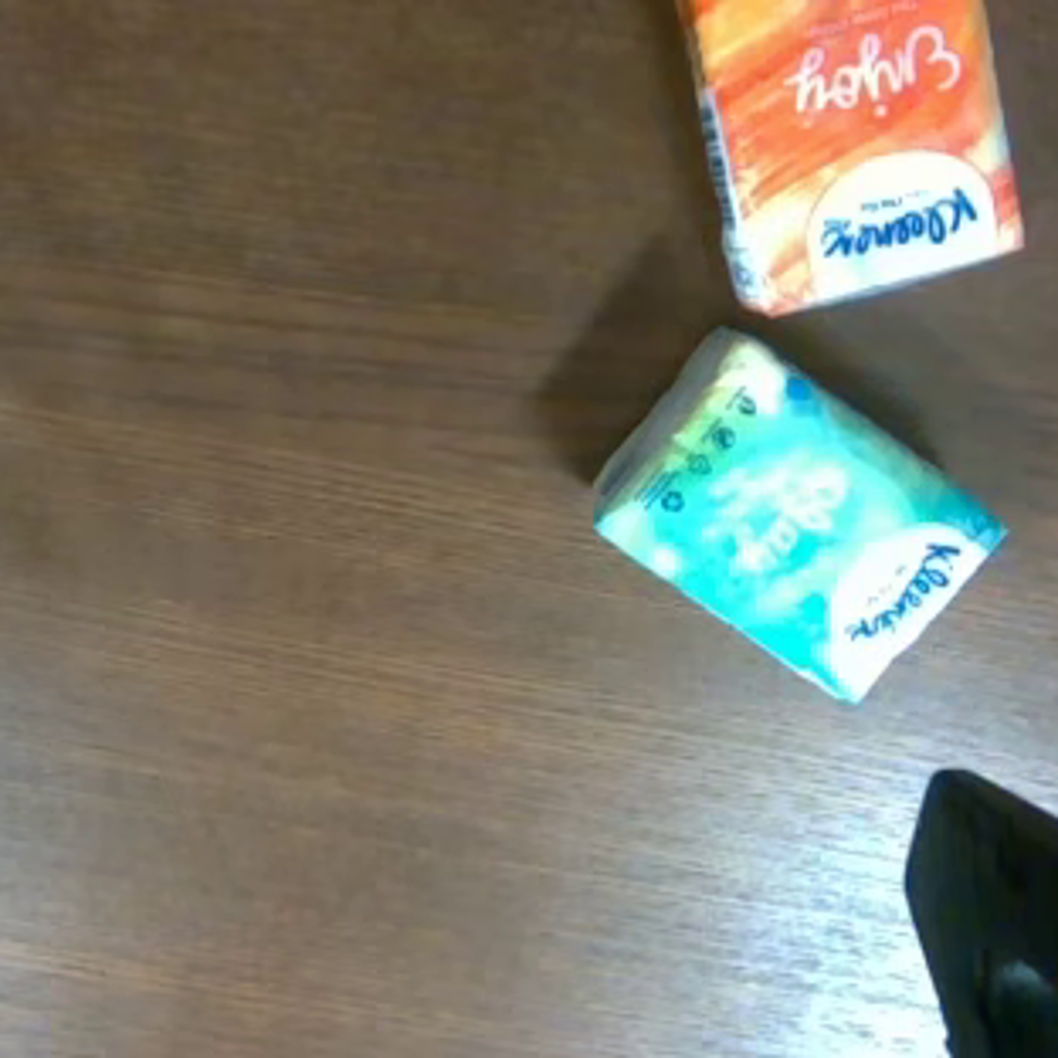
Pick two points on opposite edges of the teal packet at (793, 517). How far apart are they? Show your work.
Actual size ≈ 5.2 cm
Edge pixels: (723, 615), (864, 419)
Size in pixels = √((864 - 723)² + (615 - 419)²) = 241 px
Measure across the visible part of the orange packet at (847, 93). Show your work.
Actual size ≈ 5.5 cm
Edge pixels: (702, 120), (992, 68)
Size in pixels = √((992 - 702)² + (120 - 68)²) = 295 px
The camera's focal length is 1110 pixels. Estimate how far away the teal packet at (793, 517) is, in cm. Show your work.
Distance from the camera = focal length × actual size / size in pixels = 1110 × 5.2 / 241 = 24.0 cm
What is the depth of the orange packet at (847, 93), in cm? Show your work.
Distance from the camera = focal length × actual size / size in pixels = 1110 × 5.5 / 295 = 20.7 cm
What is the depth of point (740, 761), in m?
0.282
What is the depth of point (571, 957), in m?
0.300
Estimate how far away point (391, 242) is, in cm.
25.7
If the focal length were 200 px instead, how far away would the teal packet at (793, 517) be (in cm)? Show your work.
Distance from the camera = focal length × actual size / size in pixels = 200 × 5.2 / 241 = 4.3 cm
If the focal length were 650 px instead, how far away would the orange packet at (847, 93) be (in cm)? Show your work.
Distance from the camera = focal length × actual size / size in pixels = 650 × 5.5 / 295 = 12.1 cm
